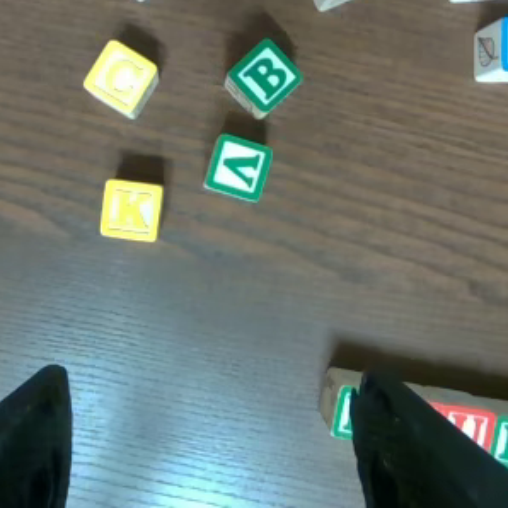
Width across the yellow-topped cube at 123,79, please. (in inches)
1.3 inches
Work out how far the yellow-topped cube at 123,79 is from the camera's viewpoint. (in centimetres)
29.3 centimetres
